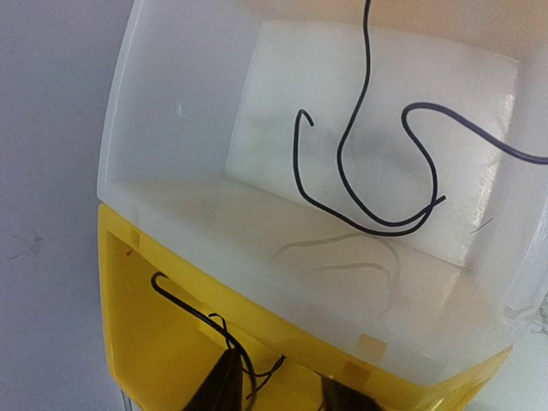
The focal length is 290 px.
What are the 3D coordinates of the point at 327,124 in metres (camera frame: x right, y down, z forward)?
(0.023, -0.042, 0.136)

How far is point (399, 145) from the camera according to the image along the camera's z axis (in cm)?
12.0

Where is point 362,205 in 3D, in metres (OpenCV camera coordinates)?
(0.039, -0.003, 0.132)

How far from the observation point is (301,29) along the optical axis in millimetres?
133

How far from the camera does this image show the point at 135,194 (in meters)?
0.103

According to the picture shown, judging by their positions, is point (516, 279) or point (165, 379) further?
point (165, 379)

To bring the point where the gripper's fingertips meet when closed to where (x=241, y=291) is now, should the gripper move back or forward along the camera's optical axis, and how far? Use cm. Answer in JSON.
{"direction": "back", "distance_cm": 1.7}

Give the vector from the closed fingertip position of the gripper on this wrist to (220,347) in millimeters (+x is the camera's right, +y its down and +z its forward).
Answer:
(-44, 47, 101)

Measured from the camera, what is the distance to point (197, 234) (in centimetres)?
8.5

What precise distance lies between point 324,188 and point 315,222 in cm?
2.3

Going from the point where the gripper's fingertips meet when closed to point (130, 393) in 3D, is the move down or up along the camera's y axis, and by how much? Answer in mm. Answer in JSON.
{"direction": "down", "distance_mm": 55}

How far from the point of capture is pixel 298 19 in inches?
5.13

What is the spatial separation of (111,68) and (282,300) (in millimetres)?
255

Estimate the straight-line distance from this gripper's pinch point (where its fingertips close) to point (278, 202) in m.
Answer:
0.076

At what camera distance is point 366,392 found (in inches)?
2.43

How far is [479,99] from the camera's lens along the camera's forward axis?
99 millimetres

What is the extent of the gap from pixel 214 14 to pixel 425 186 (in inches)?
5.05

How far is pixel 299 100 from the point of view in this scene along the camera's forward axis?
142mm

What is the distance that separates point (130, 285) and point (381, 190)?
0.435 ft

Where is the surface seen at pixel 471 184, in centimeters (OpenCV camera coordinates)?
(8.3, -1.2, 10.6)

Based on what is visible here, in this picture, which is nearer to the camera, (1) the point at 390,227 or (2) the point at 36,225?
(1) the point at 390,227

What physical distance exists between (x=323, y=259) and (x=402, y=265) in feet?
0.114

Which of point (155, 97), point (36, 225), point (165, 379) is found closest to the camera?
point (155, 97)

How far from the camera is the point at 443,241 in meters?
0.114

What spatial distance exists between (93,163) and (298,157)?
202 mm

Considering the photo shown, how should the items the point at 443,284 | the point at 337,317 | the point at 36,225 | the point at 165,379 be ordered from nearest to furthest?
the point at 337,317, the point at 443,284, the point at 165,379, the point at 36,225

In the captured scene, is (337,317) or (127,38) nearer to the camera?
(337,317)
